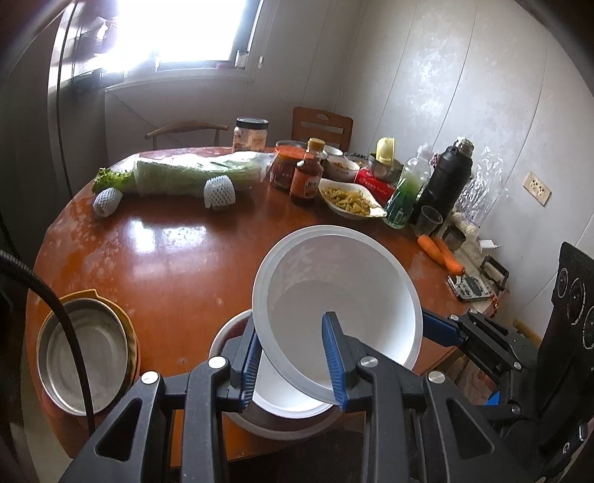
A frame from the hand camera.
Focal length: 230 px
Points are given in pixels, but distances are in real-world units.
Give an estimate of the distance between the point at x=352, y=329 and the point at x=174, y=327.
21.3 cm.
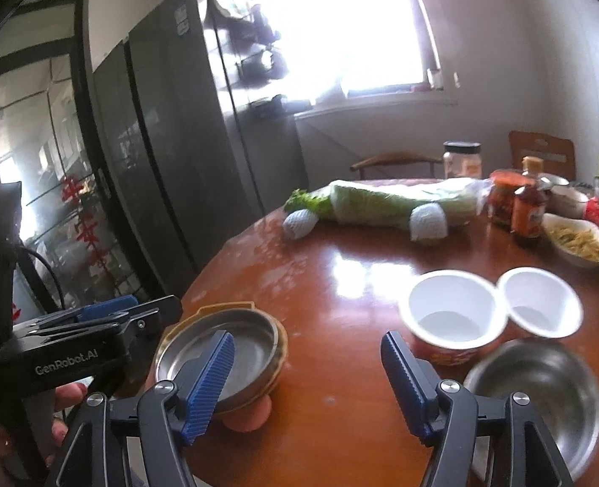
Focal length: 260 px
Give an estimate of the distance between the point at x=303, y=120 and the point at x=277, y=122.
25.4 cm.
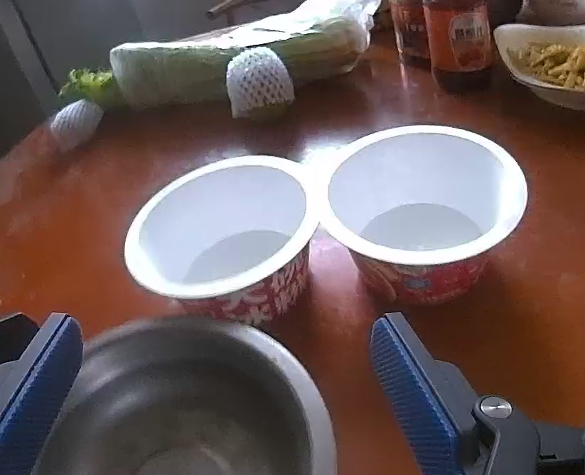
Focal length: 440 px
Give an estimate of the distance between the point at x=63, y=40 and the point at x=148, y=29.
47.6 cm.
